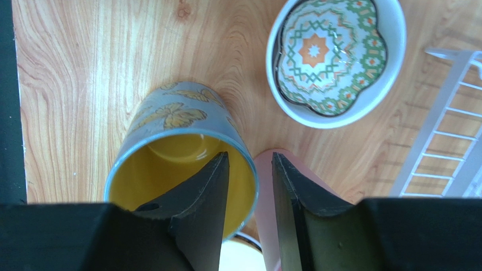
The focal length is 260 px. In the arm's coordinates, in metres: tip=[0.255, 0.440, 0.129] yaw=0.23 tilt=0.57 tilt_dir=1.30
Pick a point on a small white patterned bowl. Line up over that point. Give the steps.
Small white patterned bowl: at (335, 50)
Where the gripper would land: (250, 156)
Offset right in the image ≈ 0.107 m
Offset up in the image ≈ 0.048 m
Image right, in the arm's axes = (cos(yaw), sin(yaw)) = (cos(0.23), sin(0.23)) = (0.974, 0.228)
Image up, in the arm's axes = (-sin(yaw), cos(yaw)) = (-0.228, 0.974)
Move = offset right × image right + offset up × image up = 0.107 × (0.974, 0.228) + 0.048 × (-0.228, 0.974) = (0.093, 0.071) m
Target = tip + move = (0.255, 0.440) + (0.093, 0.071) = (0.348, 0.511) m
Distance to move = √(0.093² + 0.071²) = 0.117 m
Already lined up (within 0.02 m)? 0.117 ≥ 0.02, so no
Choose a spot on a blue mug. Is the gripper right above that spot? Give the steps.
Blue mug: at (173, 128)
Where the gripper would land: (250, 156)
Offset right in the image ≈ -0.041 m
Offset up in the image ≈ 0.024 m
Image right, in the arm's axes = (cos(yaw), sin(yaw)) = (cos(0.23), sin(0.23)) = (0.974, 0.228)
Image up, in the arm's axes = (-sin(yaw), cos(yaw)) = (-0.228, 0.974)
Move = offset right × image right + offset up × image up = -0.041 × (0.974, 0.228) + 0.024 × (-0.228, 0.974) = (-0.045, 0.014) m
Target = tip + move = (0.255, 0.440) + (-0.045, 0.014) = (0.210, 0.454) m
Distance to move = √((-0.045)² + 0.014²) = 0.047 m
Lined up (within 0.02 m)? 0.047 ≥ 0.02, so no
